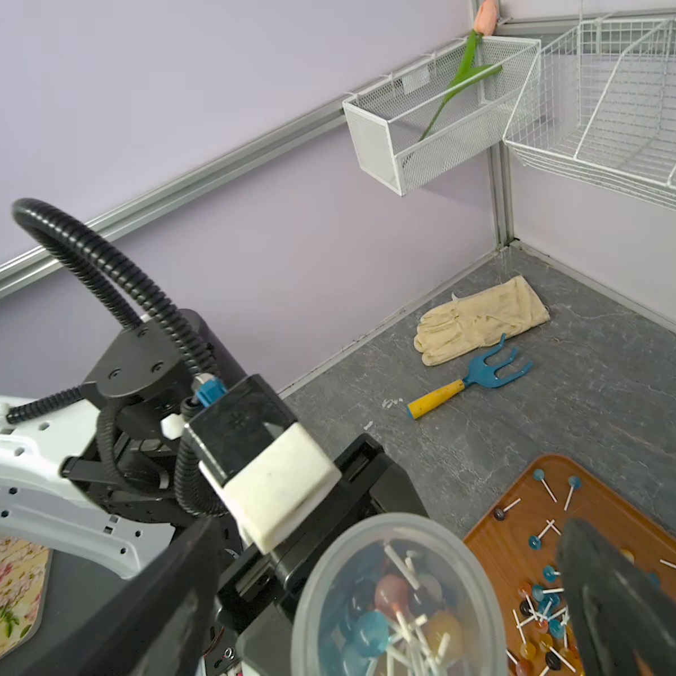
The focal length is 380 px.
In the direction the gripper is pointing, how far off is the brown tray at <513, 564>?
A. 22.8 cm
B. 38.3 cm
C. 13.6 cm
A
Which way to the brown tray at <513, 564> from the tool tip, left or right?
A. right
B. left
A
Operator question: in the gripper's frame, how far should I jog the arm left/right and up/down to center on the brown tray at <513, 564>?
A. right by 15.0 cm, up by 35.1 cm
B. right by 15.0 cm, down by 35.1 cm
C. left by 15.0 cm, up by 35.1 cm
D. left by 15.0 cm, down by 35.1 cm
B
